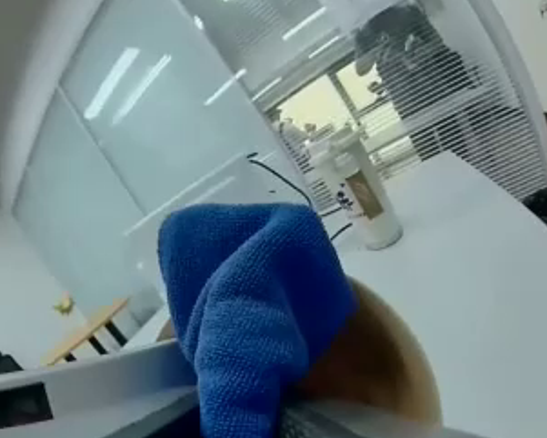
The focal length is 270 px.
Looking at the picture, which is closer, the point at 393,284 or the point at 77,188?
the point at 393,284

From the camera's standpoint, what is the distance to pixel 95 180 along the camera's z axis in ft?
6.03

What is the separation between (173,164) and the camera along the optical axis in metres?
1.56

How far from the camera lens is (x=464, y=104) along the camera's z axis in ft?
3.36

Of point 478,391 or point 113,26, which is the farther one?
point 113,26

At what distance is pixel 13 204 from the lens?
2440mm

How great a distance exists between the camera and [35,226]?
2441 millimetres

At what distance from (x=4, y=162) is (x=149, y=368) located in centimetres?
364.8

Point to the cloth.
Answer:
(246, 326)

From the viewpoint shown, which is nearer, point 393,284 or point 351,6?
point 393,284

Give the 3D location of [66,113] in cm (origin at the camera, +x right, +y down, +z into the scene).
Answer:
(-151.1, -83.7, 167.6)

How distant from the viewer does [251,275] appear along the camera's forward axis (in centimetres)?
8.4

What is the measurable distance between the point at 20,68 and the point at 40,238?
1.85 meters

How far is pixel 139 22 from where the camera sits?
1274 millimetres

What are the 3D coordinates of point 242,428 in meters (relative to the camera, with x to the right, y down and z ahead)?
(-0.007, 0.060, 0.066)

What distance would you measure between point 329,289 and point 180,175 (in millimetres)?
1609

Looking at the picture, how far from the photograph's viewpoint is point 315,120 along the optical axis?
124.7cm

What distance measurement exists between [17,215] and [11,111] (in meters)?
1.36
